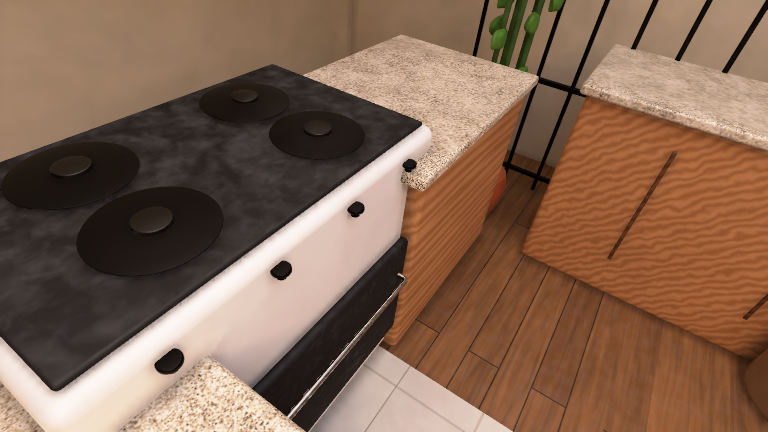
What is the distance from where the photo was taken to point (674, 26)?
207.9cm

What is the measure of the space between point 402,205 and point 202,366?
0.674 m

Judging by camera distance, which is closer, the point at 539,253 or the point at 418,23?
the point at 539,253

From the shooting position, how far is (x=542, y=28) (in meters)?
2.408

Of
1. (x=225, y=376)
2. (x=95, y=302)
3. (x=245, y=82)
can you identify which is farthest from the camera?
(x=245, y=82)

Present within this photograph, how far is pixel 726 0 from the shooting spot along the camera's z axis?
1929 millimetres

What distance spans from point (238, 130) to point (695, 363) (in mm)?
1940

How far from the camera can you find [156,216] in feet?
2.416

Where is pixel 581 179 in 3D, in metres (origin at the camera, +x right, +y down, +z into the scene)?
(0.816, -0.151, 1.754)

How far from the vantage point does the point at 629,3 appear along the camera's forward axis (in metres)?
2.131

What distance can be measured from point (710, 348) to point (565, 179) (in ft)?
3.082

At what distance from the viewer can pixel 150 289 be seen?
650 mm

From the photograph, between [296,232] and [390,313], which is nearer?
[296,232]

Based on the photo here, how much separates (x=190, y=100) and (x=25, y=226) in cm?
51.9

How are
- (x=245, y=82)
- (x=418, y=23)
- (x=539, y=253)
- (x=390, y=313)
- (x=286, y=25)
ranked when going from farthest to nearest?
(x=418, y=23) > (x=286, y=25) > (x=539, y=253) > (x=390, y=313) > (x=245, y=82)

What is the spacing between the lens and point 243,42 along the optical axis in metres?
2.358

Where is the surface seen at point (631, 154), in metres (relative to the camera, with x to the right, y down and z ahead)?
(0.932, -0.232, 1.598)

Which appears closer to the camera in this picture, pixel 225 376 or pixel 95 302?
pixel 95 302

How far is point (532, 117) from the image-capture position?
8.855 ft

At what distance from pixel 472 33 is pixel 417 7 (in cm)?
41.3

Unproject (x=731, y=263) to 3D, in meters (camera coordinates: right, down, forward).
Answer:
(1.308, 0.179, 1.597)

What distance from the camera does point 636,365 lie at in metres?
1.694

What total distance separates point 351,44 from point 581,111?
2052mm
